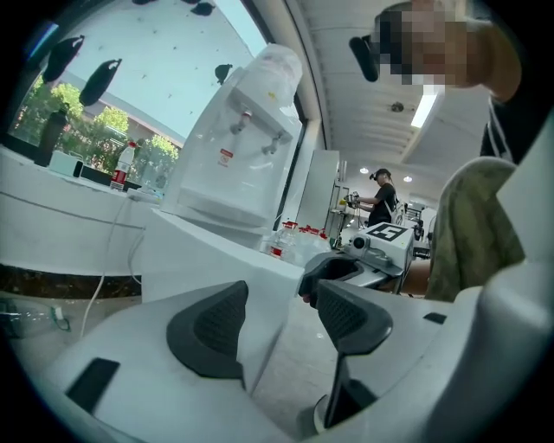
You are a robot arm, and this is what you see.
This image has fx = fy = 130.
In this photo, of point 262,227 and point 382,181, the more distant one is point 382,181.
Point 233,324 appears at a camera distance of 70 mm.
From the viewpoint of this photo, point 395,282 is 132 mm away.
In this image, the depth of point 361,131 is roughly 2229 mm.
